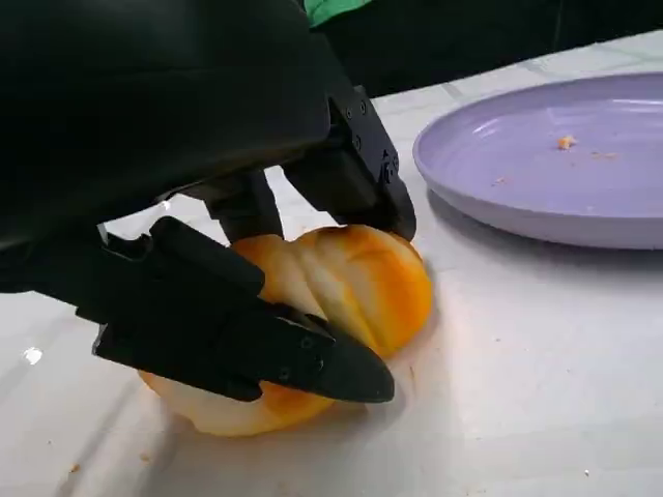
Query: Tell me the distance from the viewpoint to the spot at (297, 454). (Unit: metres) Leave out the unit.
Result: 0.118
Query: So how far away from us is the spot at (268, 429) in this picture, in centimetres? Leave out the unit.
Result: 11.8
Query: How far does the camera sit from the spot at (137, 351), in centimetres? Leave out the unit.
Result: 8.3
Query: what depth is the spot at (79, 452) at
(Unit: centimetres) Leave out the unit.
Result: 13.5
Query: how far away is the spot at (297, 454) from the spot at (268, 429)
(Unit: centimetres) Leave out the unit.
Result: 1.1
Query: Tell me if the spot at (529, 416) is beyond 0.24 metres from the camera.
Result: no
